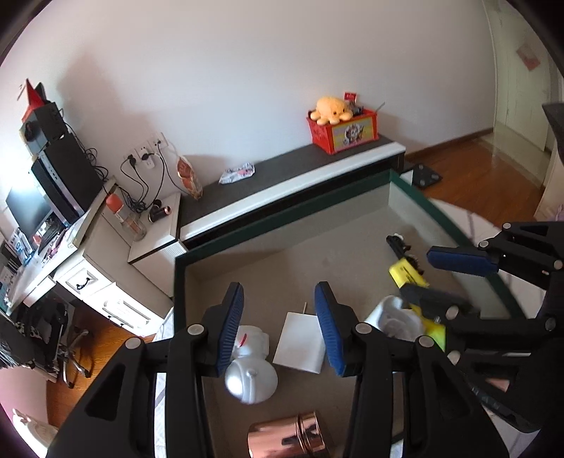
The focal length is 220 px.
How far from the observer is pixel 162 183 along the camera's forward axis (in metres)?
1.052

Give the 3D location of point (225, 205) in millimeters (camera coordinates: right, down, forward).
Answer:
(-232, -117, 951)

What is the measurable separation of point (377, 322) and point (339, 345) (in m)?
0.080

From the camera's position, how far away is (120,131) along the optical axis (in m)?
0.805

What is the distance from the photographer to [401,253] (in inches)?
7.95

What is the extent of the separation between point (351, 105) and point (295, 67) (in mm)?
382

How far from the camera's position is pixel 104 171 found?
88.6 centimetres

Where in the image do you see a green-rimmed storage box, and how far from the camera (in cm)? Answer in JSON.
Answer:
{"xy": [284, 219], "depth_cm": 23.8}

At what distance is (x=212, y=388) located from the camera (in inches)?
6.29

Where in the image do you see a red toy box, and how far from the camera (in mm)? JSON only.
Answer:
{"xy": [342, 132], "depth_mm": 958}

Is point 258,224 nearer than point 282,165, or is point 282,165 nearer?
point 258,224

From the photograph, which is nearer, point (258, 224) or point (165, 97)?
point (258, 224)

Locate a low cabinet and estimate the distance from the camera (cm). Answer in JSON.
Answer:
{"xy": [282, 175], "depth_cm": 99.1}

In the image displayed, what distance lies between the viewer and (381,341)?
65mm

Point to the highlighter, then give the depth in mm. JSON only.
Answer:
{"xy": [409, 277], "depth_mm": 171}

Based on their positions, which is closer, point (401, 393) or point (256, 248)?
point (401, 393)

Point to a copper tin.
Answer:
[289,438]

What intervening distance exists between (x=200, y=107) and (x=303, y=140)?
0.596m

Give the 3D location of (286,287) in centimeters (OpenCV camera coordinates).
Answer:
(1.0, 6.0, 23.0)

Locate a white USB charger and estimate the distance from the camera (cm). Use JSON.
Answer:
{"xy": [301, 341], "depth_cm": 16.3}

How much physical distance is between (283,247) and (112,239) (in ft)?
3.045

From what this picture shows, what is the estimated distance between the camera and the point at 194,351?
0.062 metres

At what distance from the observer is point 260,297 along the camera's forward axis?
0.754 ft
